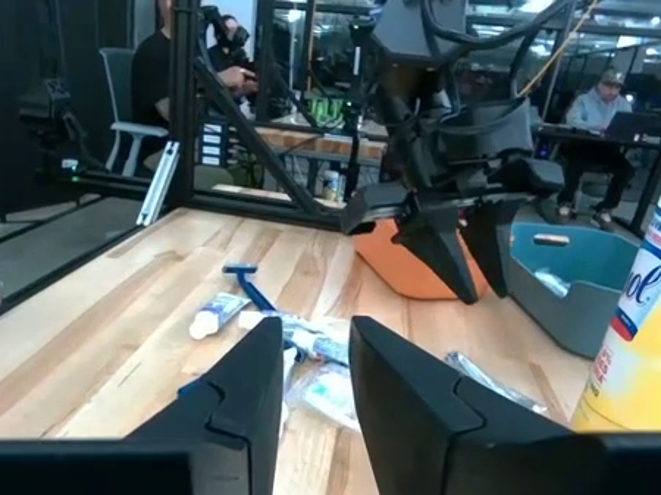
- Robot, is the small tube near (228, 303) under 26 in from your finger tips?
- yes
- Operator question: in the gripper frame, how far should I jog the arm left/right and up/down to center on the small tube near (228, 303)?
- 2.4 in left / 5.7 in down
